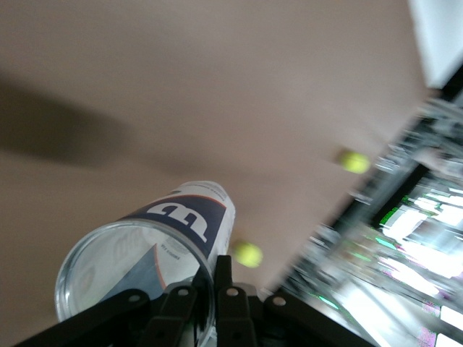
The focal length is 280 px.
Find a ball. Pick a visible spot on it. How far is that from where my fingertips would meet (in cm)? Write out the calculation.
Where the fingertips would meet: at (216, 282), depth ≈ 16.4 cm
Ball: at (247, 253), depth ≈ 78.0 cm
Ahead = object depth − fingertip depth = 78.0 − 16.4 = 61.6 cm
Right of the fingertips ≈ 4.7 cm
Down from the fingertips ≈ 15.1 cm
Total distance = √(ahead² + right² + down²) = √(61.6² + 4.7² + 15.1²) = 63.6 cm
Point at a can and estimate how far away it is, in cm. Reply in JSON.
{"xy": [156, 247], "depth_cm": 22.1}
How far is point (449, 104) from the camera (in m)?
1.215
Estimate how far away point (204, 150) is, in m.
0.494
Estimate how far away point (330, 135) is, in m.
0.754
